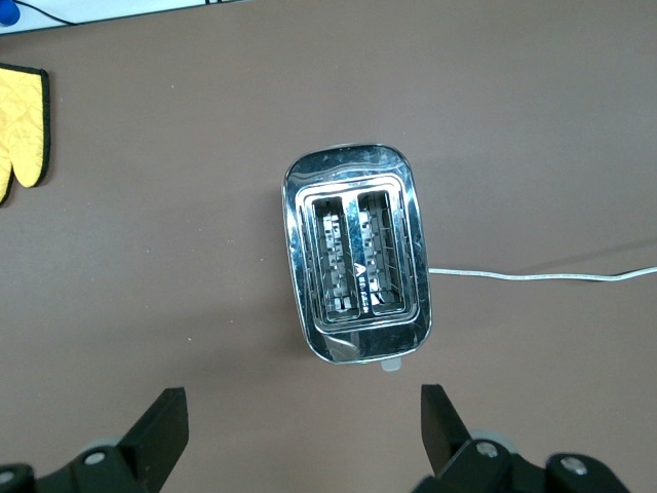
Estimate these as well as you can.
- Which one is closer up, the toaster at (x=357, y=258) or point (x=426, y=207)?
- The toaster at (x=357, y=258) is closer to the camera.
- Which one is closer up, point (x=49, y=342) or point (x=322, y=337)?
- Point (x=322, y=337) is closer to the camera.
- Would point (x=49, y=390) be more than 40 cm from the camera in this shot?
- Yes.
